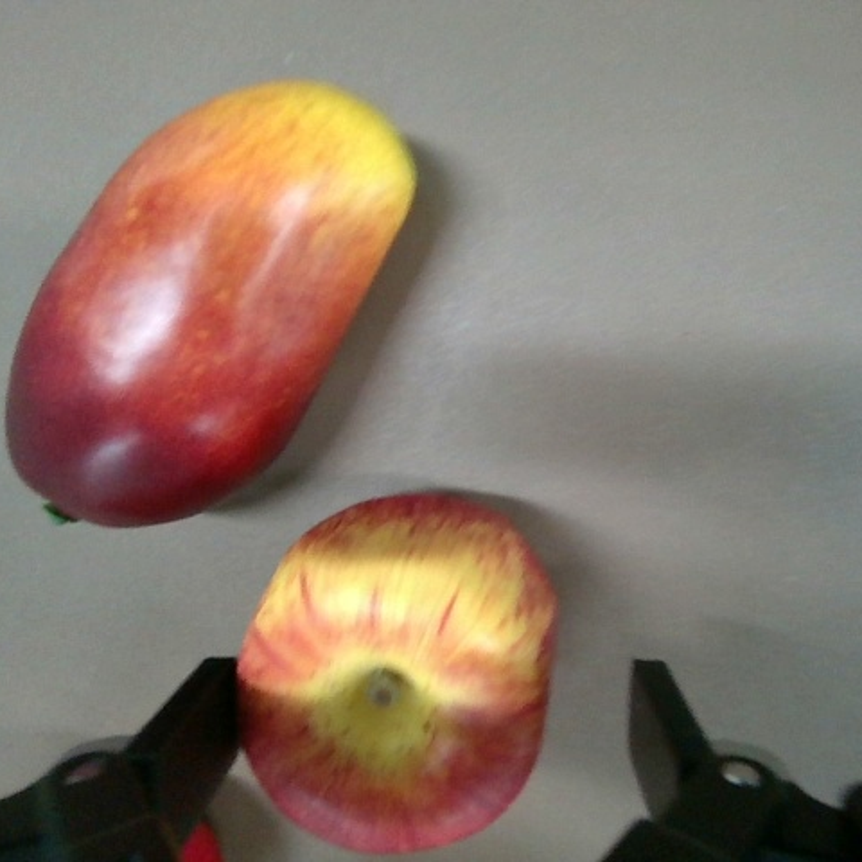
Relative to the jaws, the side-to-side position of the red-and-yellow mango is 4.8 cm to the left.
The range from the camera to the red-and-yellow mango is 14.4 cm.
Lining my fingers up with the small red apple takes a sideways move of 0.5 cm to the left.
In the gripper's frame, the small red apple's up/down displacement from the approach line is 2.1 cm up.
To be aimed dead at the red-and-yellow mango, I should move in my camera view up.
